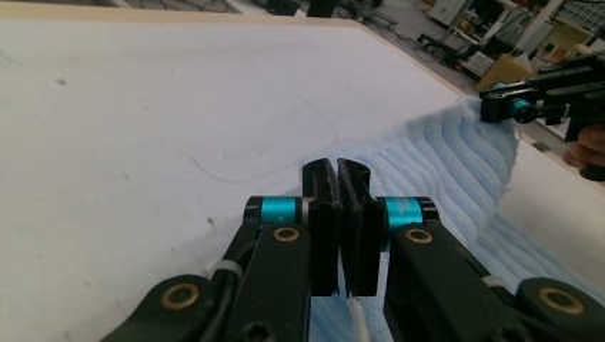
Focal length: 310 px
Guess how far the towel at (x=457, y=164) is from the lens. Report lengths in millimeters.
It's roughly 238 millimeters from the lens.
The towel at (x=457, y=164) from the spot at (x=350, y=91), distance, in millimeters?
It comes to 180 millimeters.
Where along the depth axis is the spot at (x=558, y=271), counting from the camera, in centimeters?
The depth is 26.8 centimeters.
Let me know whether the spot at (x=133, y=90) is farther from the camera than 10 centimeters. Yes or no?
yes
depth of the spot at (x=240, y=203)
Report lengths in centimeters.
20.1 centimeters.
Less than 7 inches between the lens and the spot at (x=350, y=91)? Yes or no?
no
